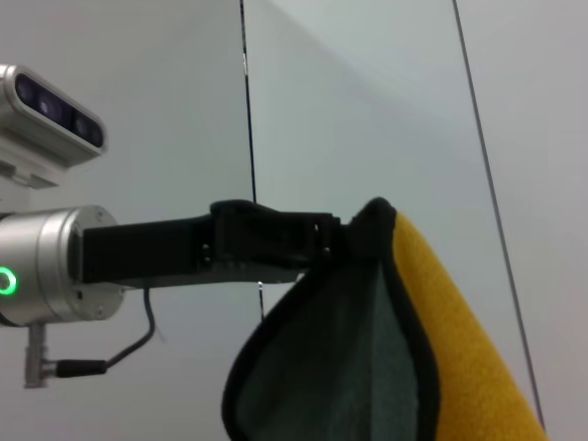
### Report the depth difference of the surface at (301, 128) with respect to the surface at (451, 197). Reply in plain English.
The gap is 20.2 cm.

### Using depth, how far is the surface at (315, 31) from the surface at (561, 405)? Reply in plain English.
Somewhere around 56.1 cm.

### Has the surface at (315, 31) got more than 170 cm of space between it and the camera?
nope

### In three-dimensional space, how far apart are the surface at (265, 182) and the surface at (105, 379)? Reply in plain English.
It comes to 34.3 cm.

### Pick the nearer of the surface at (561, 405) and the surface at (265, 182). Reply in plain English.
The surface at (561, 405) is the nearer one.

